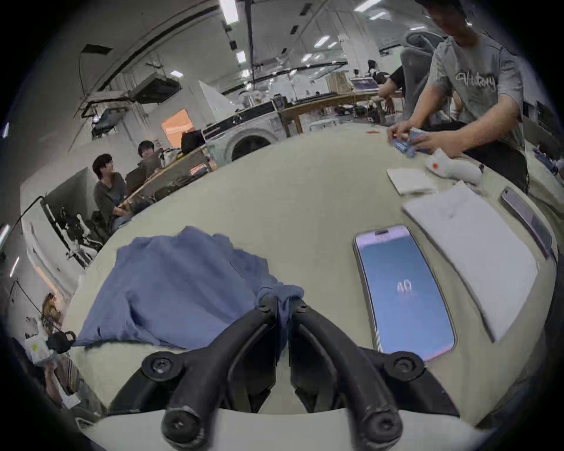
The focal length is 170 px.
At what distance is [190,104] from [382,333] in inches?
267.38

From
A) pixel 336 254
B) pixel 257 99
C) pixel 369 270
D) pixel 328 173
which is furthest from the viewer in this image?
pixel 257 99

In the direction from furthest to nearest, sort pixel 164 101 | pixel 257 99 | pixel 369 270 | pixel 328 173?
1. pixel 164 101
2. pixel 257 99
3. pixel 328 173
4. pixel 369 270

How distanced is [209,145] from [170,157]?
380 millimetres

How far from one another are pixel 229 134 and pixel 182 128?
5553 millimetres

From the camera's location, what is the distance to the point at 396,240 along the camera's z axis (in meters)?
0.16

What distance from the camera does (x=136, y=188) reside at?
3.704 feet

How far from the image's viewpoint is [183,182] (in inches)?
68.30

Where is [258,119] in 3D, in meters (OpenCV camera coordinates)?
(-0.176, -0.781, 1.061)

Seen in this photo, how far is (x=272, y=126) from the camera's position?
110.9 centimetres

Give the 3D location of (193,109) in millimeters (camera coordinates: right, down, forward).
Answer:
(-3085, -4062, 4349)

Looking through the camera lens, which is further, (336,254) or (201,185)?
(201,185)

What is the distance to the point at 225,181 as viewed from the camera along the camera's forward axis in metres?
0.61

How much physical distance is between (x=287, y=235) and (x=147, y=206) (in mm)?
1820

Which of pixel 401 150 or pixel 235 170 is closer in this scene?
pixel 401 150

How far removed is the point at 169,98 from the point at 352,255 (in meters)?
7.10

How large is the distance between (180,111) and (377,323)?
22.644 ft

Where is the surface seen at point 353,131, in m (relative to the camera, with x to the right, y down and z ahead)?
(0.314, -0.410, 0.613)

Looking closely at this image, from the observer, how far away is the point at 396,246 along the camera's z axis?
0.15 metres

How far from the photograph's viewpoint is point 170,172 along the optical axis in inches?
43.75

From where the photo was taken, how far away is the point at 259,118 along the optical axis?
1060mm

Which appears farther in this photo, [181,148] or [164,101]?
[164,101]

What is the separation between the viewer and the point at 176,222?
46.4 cm
